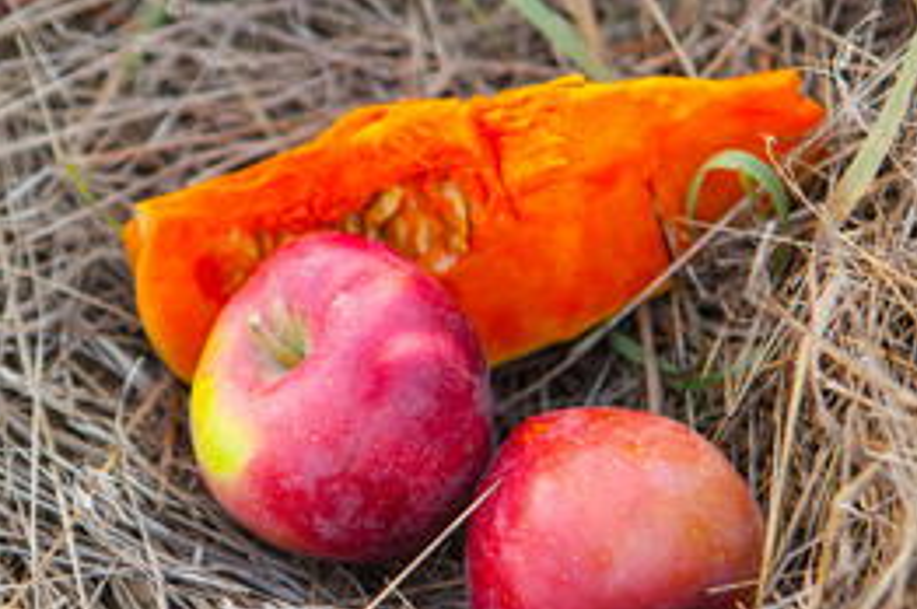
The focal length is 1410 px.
Q: The pumpkin slice — how long is it in metres? No need to be exact. Tell me briefly.
A: At its longest, the pumpkin slice measures roughly 0.17 m.
Q: Not the length, the width: how wide is the pumpkin slice in metres? No need to be exact. Use a full sentence.
A: A gripper closing on the pumpkin slice needs an opening of about 0.06 m.
Q: Hey, how wide's the larger red apple seen at 341,404 in metres? No need to be exact. Use a full sentence.
A: The larger red apple seen at 341,404 is approximately 0.07 m in width.
Q: Work out how far the pumpkin slice is from the camera's viewpoint. Measure in metres. No need to be exact. Use a full sentence.
A: Judging by eye, the pumpkin slice is 0.35 m from the camera.
